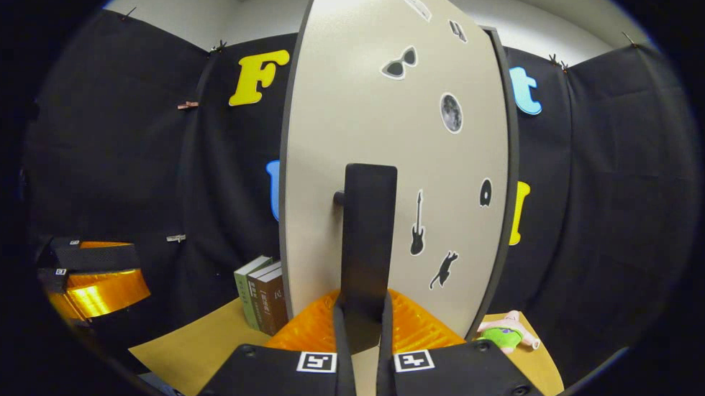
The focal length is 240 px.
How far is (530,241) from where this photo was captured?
0.789 meters

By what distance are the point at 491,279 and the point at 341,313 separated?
1.062ft

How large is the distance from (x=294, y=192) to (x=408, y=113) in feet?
0.388

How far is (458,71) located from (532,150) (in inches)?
32.15

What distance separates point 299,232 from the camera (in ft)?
0.438

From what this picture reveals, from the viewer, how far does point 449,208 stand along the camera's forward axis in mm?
217

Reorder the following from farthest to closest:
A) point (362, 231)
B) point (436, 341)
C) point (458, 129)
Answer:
point (458, 129) > point (362, 231) > point (436, 341)

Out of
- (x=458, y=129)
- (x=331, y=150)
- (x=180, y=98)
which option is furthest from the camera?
(x=180, y=98)

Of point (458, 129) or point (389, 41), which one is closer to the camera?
point (389, 41)

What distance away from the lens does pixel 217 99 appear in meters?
0.839

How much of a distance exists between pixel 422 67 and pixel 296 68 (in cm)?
12.8

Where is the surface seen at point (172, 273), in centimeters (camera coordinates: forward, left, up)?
(73.6, 79.3, -38.9)

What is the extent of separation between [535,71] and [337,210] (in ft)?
3.915

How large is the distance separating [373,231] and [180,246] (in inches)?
42.52

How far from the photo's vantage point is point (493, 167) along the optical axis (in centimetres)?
26.6

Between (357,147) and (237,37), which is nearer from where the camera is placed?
(357,147)

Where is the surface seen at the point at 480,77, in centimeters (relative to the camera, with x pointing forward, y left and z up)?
(23.5, -17.1, 18.1)

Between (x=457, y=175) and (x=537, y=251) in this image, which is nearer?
(x=457, y=175)

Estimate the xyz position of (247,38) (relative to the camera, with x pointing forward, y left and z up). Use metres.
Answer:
(0.844, 0.567, 0.940)

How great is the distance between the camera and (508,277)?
83.2 centimetres

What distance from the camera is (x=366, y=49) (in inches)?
5.74

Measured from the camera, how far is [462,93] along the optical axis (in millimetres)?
215

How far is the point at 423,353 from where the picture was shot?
2.62 inches
